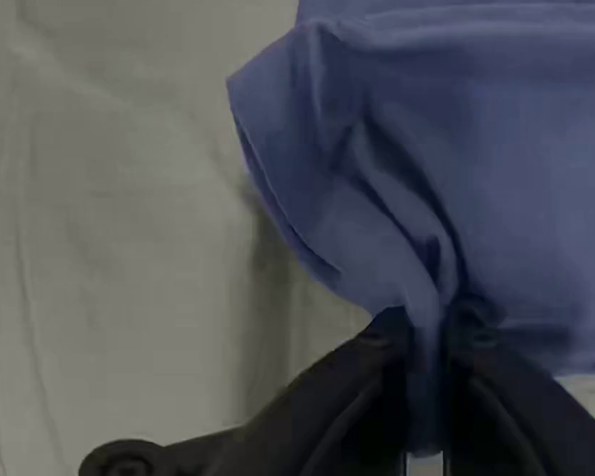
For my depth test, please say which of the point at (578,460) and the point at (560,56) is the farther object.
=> The point at (560,56).
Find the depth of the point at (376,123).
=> 5.5 inches.
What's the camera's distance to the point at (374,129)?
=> 5.6 inches.
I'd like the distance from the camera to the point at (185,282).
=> 5.9 inches.
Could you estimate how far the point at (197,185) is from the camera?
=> 6.1 inches.
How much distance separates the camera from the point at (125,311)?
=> 6.0 inches.
